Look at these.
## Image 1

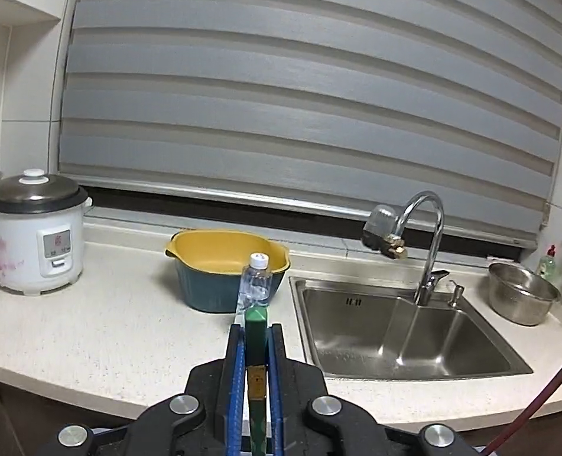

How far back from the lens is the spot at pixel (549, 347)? 0.792 m
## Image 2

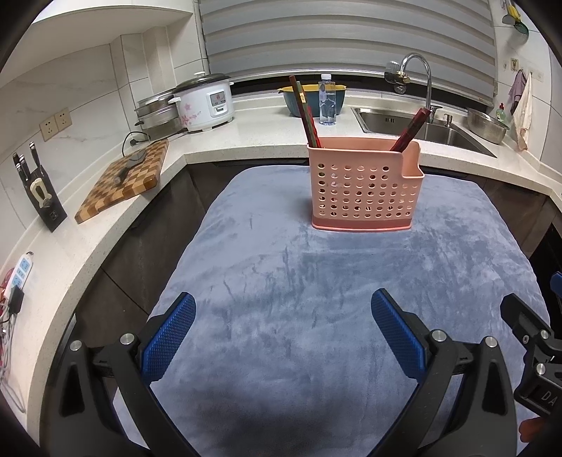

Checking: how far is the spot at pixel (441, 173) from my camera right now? 0.491 m
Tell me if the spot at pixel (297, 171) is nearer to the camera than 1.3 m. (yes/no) yes
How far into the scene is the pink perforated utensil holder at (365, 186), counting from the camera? 0.299 m
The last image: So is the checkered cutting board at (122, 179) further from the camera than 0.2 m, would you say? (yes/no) yes
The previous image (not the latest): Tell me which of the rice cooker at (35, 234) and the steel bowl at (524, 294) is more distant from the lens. the steel bowl
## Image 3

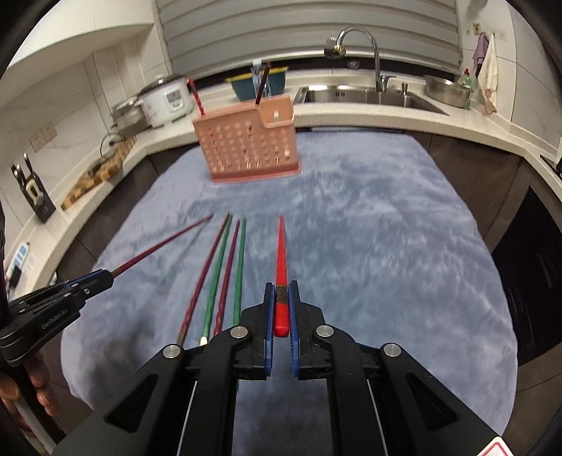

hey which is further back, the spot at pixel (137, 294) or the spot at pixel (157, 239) the spot at pixel (157, 239)
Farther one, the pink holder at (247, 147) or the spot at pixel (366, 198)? the pink holder at (247, 147)
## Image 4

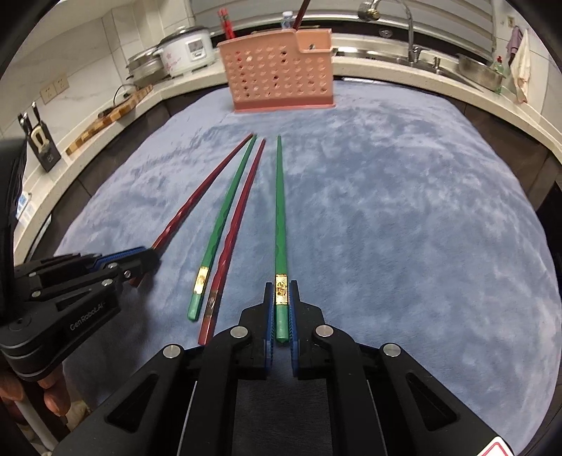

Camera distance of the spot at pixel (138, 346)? 0.124 m
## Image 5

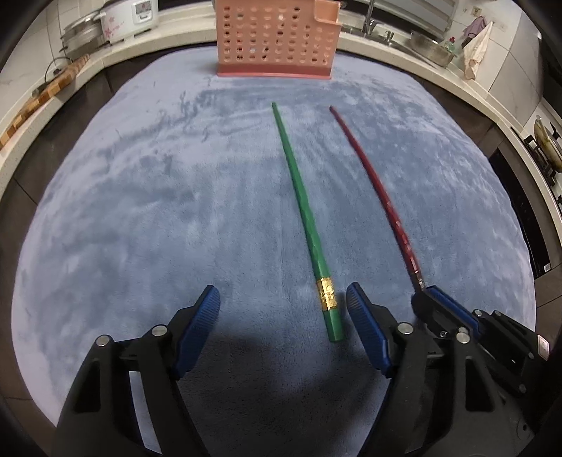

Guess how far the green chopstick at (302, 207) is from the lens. 0.153 m
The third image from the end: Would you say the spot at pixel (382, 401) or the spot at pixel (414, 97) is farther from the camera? the spot at pixel (414, 97)
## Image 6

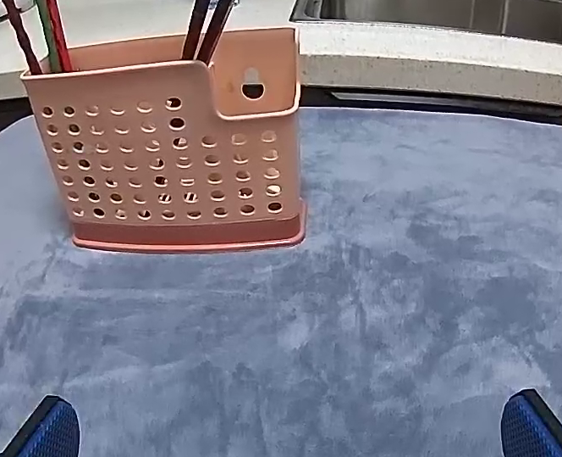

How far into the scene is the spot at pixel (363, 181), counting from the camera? 0.440 m
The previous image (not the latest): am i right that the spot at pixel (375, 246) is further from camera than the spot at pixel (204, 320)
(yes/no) yes
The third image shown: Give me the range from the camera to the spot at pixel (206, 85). 1.023 m
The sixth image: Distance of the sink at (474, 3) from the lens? 0.933 m
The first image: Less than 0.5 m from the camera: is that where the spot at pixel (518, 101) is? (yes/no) no
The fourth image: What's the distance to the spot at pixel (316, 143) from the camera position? 0.237 m
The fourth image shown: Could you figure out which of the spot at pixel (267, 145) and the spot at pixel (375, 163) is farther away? the spot at pixel (267, 145)
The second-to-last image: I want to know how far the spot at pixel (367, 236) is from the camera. 0.150 m
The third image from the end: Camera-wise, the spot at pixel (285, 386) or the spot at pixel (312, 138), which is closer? the spot at pixel (285, 386)
